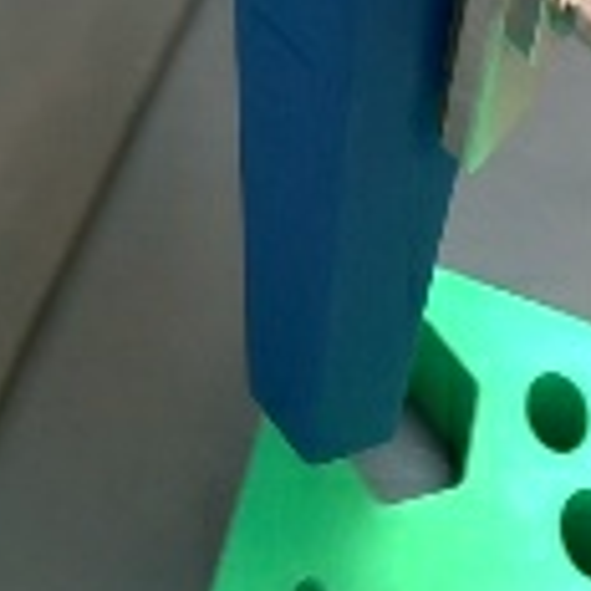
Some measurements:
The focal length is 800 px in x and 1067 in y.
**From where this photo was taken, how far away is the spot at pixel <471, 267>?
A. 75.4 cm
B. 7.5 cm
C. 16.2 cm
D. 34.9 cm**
D. 34.9 cm

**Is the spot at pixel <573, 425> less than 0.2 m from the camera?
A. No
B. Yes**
A. No

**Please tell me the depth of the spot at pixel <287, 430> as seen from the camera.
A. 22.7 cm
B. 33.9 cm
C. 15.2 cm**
A. 22.7 cm

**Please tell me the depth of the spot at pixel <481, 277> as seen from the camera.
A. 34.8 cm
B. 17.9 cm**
A. 34.8 cm

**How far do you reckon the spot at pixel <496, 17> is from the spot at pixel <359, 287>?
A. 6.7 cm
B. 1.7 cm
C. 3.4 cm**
A. 6.7 cm

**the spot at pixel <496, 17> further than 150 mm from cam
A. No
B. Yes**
A. No

